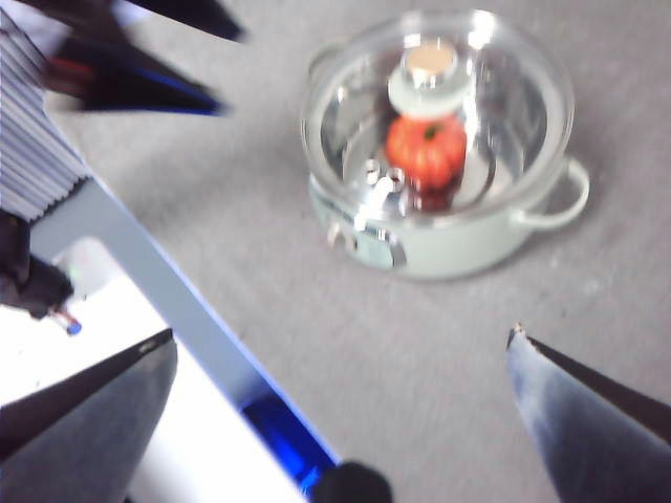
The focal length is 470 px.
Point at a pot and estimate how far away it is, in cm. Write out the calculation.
Pixel: (452, 240)
Edge pixels: (309, 169), (574, 117)
Size in the image = √((574 - 309)² + (169 - 117)²) = 270 px
Physical size ≈ 22.9 cm
Depth = focal length · physical size / size in the image = 470 · 22.9 / 270 = 39.9 cm
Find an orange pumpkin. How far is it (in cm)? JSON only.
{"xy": [426, 149], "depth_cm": 44.2}
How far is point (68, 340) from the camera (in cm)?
54.5
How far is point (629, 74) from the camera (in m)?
0.56
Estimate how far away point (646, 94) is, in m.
0.55
